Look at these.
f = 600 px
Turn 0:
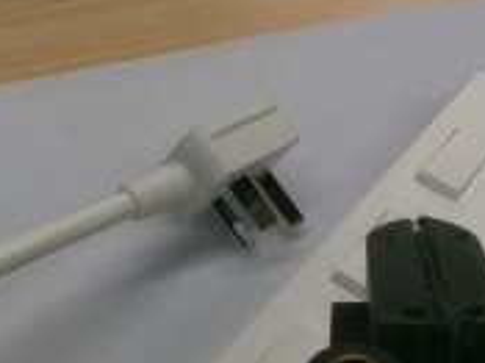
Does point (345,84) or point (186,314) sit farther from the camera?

point (345,84)

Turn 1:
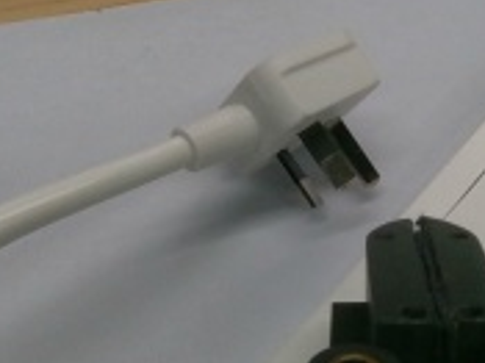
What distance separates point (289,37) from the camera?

8.2 in

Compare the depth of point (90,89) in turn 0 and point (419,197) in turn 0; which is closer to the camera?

point (419,197) in turn 0

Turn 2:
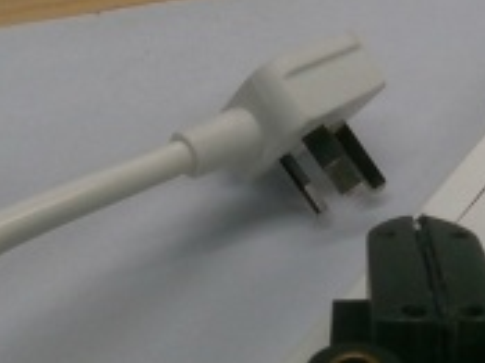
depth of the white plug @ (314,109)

5.3 in

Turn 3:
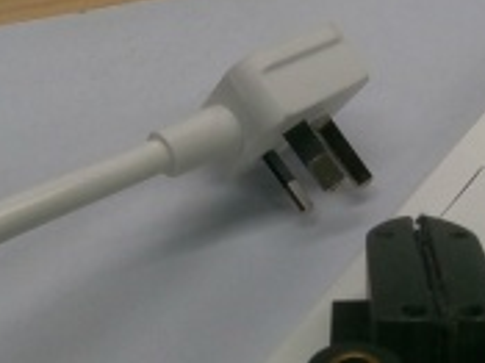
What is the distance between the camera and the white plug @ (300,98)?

5.3 in

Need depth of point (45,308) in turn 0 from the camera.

7.1 in

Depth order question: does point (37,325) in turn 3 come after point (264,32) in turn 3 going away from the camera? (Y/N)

N

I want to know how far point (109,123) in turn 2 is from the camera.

7.2 in

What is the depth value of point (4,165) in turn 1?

7.0 in

